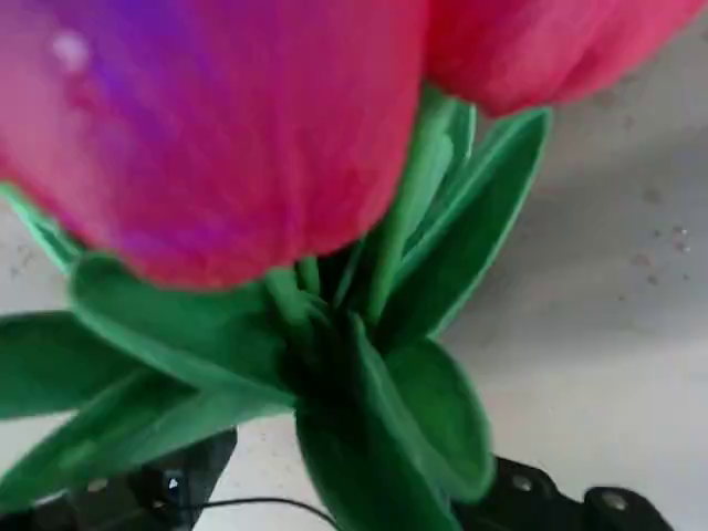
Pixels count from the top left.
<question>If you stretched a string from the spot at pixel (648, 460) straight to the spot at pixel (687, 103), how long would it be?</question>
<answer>8.3 inches</answer>
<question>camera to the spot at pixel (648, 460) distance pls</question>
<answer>9.4 inches</answer>
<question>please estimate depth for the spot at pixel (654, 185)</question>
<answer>5.1 inches</answer>
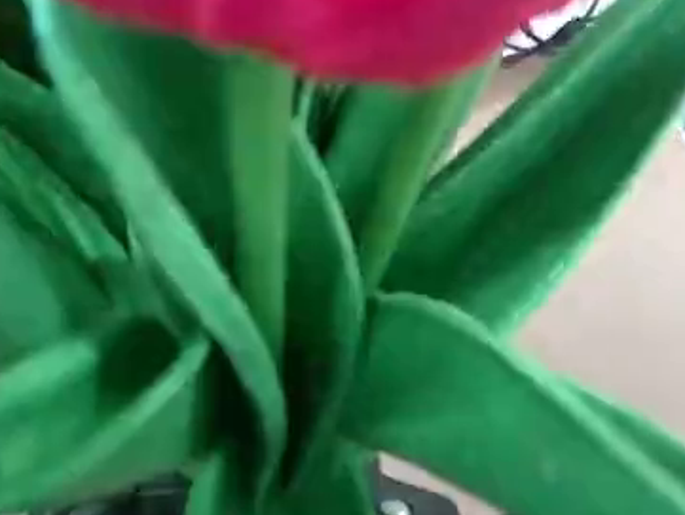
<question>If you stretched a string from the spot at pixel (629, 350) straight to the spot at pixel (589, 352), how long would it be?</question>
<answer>1.5 inches</answer>
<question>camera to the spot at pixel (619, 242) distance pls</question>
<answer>28.3 inches</answer>
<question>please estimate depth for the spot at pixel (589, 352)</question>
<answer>27.1 inches</answer>
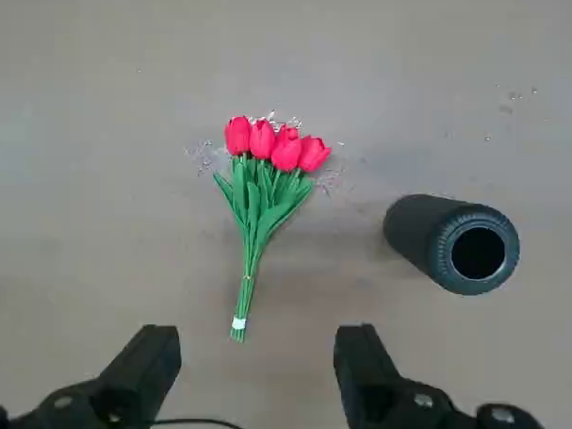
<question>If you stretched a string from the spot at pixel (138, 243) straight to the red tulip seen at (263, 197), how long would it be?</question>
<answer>8.3 inches</answer>
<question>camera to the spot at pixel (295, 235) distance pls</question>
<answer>21.8 inches</answer>
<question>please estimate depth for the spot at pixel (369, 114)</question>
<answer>21.0 inches</answer>
